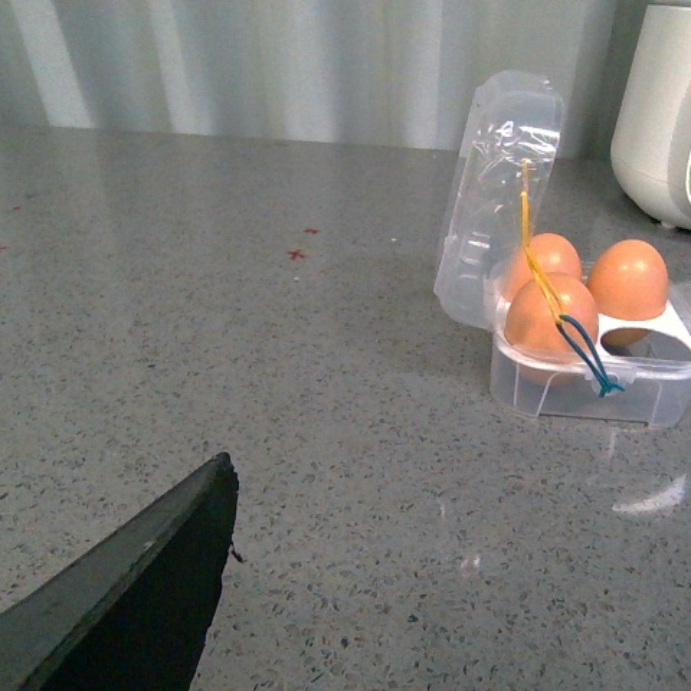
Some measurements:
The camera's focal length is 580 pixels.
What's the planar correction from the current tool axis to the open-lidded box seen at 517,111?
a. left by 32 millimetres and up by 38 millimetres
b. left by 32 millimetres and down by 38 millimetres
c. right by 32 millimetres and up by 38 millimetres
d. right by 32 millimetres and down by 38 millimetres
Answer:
c
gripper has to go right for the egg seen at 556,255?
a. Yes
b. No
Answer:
a
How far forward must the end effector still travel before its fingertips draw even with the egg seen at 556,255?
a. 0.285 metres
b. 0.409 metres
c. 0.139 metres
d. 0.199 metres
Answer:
d
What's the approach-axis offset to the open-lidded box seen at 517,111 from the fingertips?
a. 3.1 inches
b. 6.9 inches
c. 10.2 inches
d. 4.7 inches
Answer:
b
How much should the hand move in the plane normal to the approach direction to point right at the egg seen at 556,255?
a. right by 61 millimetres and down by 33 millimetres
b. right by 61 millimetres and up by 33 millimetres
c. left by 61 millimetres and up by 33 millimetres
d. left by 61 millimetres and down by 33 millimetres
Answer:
a
